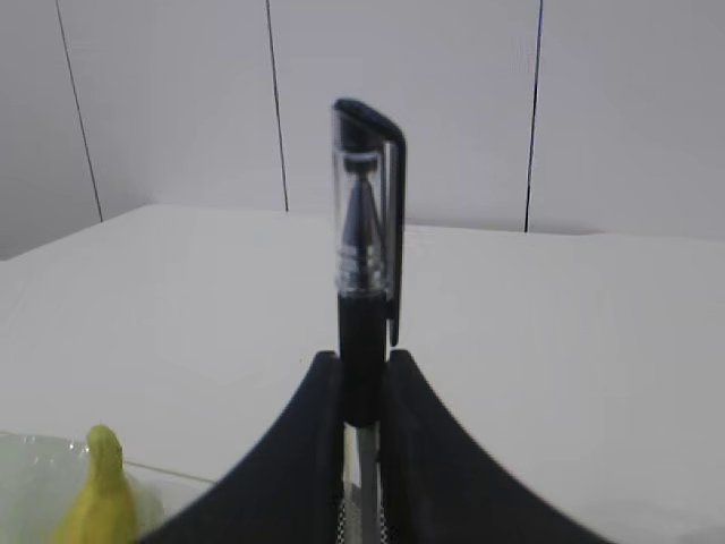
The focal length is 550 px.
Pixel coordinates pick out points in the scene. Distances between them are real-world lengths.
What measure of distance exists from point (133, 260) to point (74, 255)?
98 mm

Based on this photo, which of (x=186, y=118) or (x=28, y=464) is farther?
(x=186, y=118)

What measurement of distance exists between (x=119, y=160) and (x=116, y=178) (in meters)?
0.04

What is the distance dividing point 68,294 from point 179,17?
0.48 meters

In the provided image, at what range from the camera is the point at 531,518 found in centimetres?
6.3

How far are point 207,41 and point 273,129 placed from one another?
6.68 inches

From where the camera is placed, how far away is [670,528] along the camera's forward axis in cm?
32.1

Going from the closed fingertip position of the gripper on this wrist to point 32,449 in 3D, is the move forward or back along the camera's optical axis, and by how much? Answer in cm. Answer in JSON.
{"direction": "forward", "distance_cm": 21.0}

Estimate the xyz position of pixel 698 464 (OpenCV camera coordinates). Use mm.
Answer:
(220, 141, 369)

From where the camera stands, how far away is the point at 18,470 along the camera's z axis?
0.33 meters

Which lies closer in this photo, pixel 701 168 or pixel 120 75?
pixel 701 168

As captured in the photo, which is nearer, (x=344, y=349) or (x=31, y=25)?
(x=344, y=349)

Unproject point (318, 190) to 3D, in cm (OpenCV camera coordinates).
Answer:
(-7.7, -9.8, 92.7)

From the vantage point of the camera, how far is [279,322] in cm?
58.3

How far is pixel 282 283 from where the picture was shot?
677 mm

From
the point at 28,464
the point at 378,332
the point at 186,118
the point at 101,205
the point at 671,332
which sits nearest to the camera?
the point at 378,332

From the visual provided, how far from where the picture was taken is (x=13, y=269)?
30.14 inches

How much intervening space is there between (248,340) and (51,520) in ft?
0.82

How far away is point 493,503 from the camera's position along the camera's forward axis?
6.6cm

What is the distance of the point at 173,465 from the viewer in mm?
388

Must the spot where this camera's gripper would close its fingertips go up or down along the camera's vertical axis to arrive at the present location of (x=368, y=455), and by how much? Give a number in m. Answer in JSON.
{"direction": "down", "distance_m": 0.019}

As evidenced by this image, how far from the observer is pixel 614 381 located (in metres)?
0.46

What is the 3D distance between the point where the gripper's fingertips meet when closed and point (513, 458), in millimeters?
302

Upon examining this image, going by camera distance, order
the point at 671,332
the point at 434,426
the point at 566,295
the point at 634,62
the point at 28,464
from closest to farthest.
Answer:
the point at 434,426
the point at 28,464
the point at 671,332
the point at 566,295
the point at 634,62

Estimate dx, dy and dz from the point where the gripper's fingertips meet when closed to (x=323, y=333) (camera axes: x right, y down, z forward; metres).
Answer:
(-0.040, 0.059, 0.434)

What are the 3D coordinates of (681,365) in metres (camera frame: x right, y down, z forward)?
(0.271, 0.099, 0.479)

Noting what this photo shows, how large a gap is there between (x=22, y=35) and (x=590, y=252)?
1.04 m
